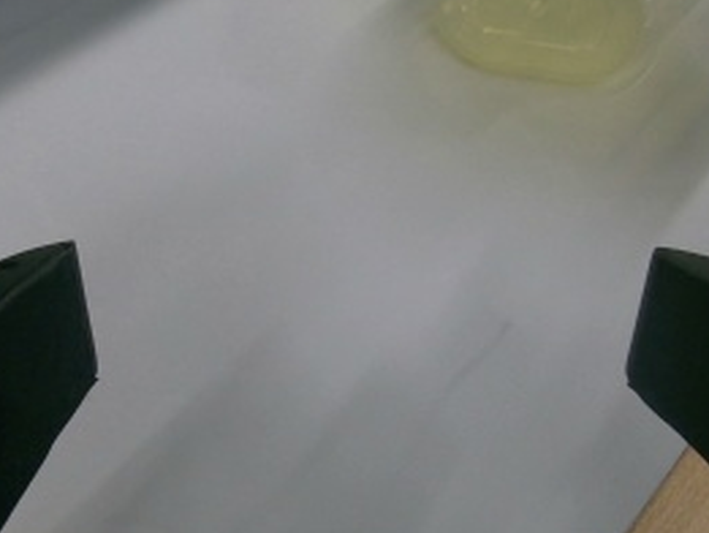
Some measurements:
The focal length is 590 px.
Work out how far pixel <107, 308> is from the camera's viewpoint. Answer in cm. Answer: Depth: 13.8 centimetres.
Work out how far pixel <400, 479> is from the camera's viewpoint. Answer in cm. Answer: Depth: 12.4 centimetres.
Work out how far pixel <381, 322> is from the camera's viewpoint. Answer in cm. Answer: Depth: 14.2 centimetres.
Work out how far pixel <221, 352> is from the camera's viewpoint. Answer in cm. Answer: Depth: 13.5 centimetres.
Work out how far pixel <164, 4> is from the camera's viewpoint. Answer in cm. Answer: Depth: 19.3 centimetres.
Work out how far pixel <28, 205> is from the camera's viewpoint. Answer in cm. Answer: Depth: 15.1 centimetres.
